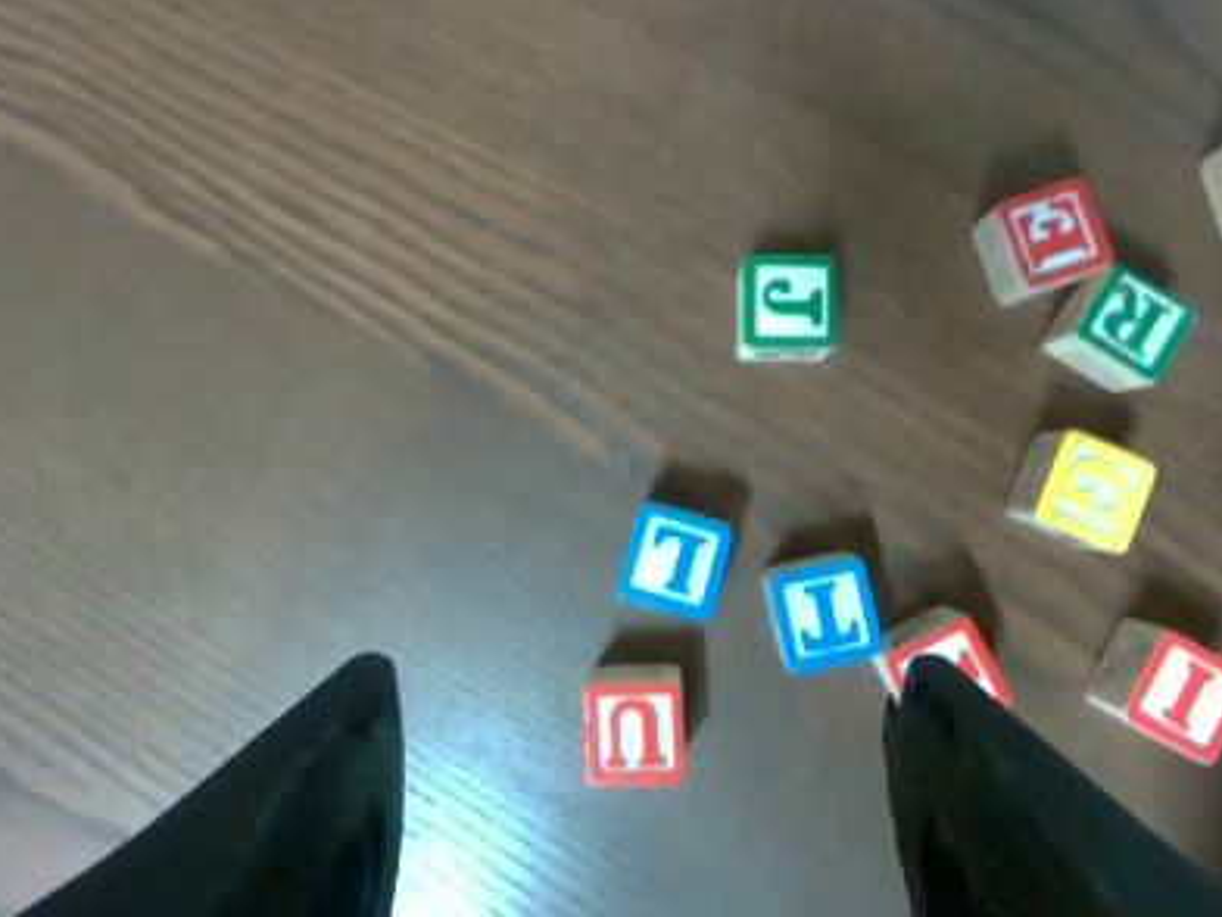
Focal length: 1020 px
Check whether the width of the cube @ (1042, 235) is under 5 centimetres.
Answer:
Yep.
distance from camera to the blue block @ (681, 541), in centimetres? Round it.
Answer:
In this image, the depth of the blue block @ (681, 541) is roughly 32 centimetres.
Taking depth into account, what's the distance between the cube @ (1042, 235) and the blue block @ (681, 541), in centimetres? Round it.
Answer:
The 3D distance between the cube @ (1042, 235) and the blue block @ (681, 541) comes to 15 centimetres.
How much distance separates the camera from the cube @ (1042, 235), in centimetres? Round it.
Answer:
The estimated depth of the cube @ (1042, 235) from the camera is 32 centimetres.
